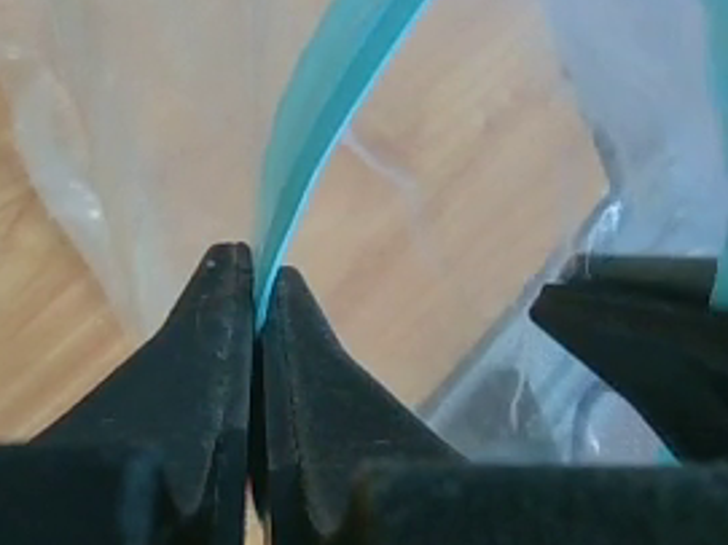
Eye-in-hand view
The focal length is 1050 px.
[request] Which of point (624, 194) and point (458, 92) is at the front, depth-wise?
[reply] Point (458, 92)
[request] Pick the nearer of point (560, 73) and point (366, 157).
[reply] Point (366, 157)
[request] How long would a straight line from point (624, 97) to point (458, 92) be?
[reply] 7.2 inches
